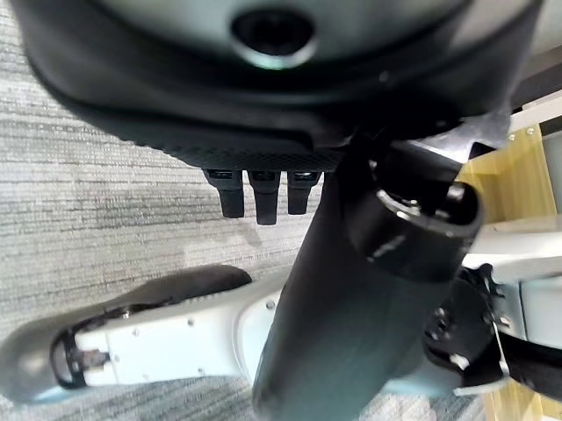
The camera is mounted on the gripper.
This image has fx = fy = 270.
Q: Roughly how much farther back than the spot at pixel (318, 138) is the spot at pixel (540, 281) (centimeters)? Just the number.
A: 7
Q: is the spot at pixel (335, 273) behind the spot at pixel (339, 401) depth-wise
A: no
Q: Would you say the spot at pixel (320, 304) lies more than 10 cm from where the camera is?
A: no
Q: How far does the spot at pixel (324, 143) lie from the point of view of this shot (centimeters)? Just the number.
A: 6
